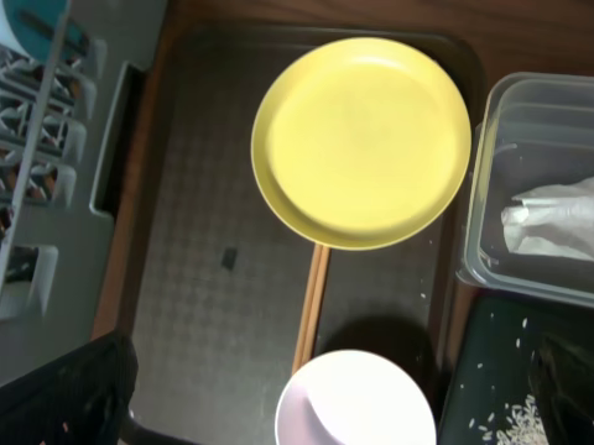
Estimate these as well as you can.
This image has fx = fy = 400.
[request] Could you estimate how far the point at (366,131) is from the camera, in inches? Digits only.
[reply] 14.0
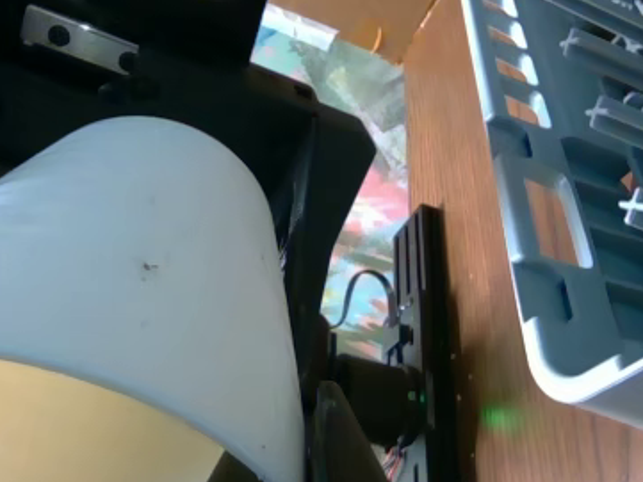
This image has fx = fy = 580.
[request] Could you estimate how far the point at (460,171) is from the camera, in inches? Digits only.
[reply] 21.9
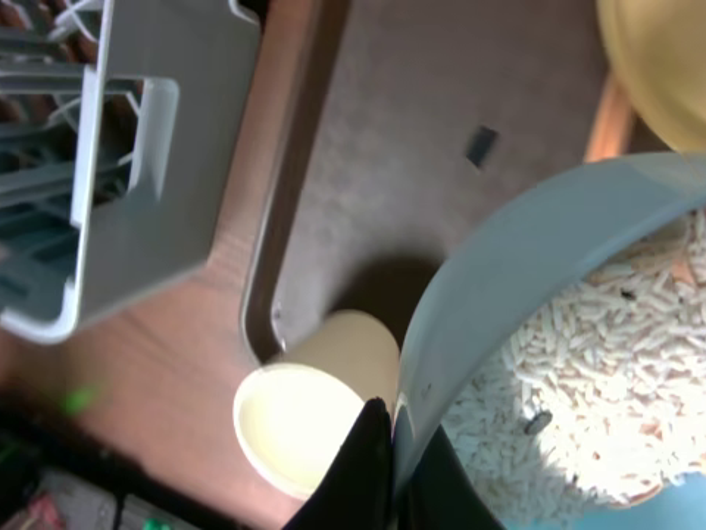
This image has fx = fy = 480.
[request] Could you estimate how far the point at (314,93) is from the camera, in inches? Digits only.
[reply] 10.2
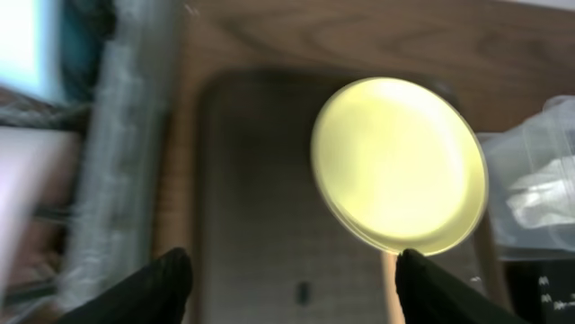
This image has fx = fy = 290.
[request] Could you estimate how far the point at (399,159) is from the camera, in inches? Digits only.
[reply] 12.4
